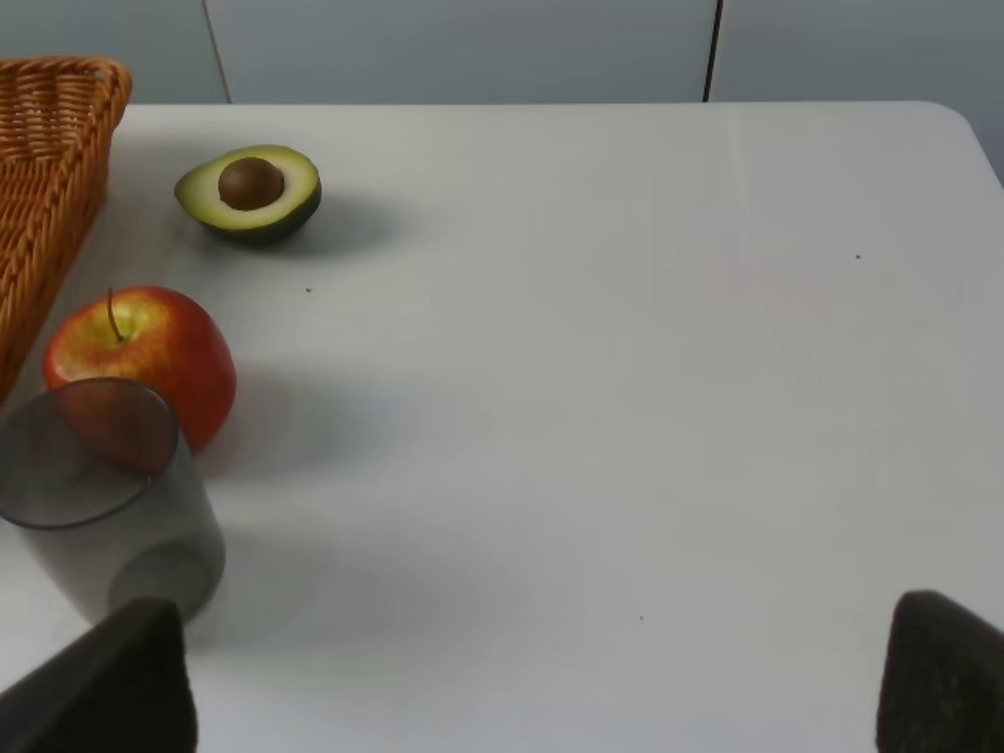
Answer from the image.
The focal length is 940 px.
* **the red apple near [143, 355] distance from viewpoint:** 41.4 cm
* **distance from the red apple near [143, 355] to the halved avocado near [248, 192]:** 16.0 cm
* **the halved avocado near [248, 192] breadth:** 7.3 cm
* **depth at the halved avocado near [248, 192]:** 54.1 cm
